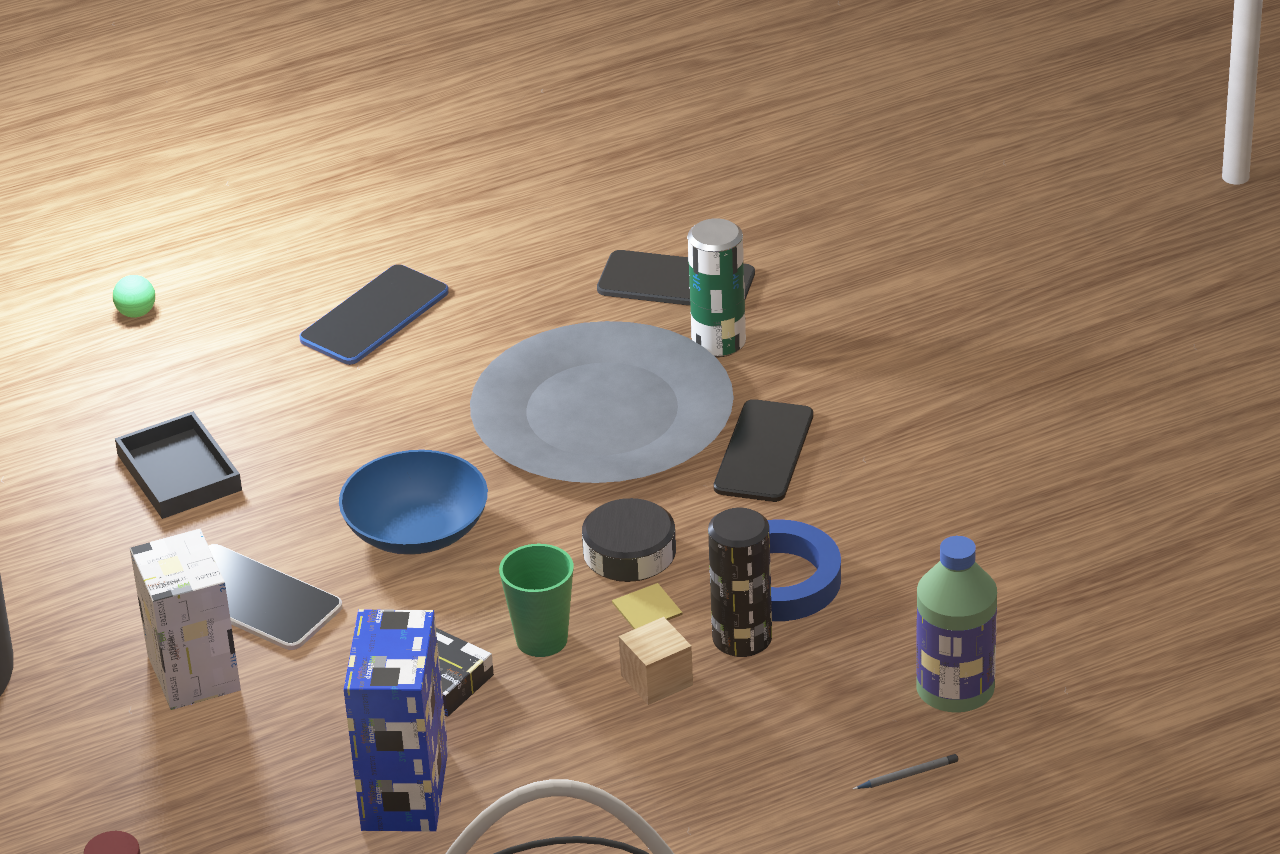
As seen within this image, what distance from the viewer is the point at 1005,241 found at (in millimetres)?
3654

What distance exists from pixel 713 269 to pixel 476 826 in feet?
3.063

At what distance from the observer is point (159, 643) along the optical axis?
10.182 feet

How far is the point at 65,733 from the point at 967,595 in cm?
79.2

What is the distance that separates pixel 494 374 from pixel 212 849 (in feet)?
2.177

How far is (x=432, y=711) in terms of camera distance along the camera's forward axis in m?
2.989

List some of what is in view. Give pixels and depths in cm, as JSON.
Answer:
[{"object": "plate", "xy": [601, 402], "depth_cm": 346.5}, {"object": "tile", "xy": [646, 606], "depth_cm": 322.9}]

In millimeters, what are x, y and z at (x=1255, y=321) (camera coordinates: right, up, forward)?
(604, 104, 3531)

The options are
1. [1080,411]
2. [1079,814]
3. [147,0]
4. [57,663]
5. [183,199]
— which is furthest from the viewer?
[147,0]

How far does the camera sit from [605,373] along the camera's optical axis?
350.1 centimetres

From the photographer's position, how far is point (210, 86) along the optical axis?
394.6 centimetres

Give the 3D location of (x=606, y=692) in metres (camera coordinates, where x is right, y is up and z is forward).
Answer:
(-0.029, -0.232, 3.146)

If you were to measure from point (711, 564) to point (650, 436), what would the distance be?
1.049 ft

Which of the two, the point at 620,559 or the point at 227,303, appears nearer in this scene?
the point at 620,559

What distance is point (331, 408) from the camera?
11.424 feet

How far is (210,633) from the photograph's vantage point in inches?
122.69

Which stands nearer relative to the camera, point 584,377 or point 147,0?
point 584,377

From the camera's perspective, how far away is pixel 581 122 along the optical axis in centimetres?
385.9
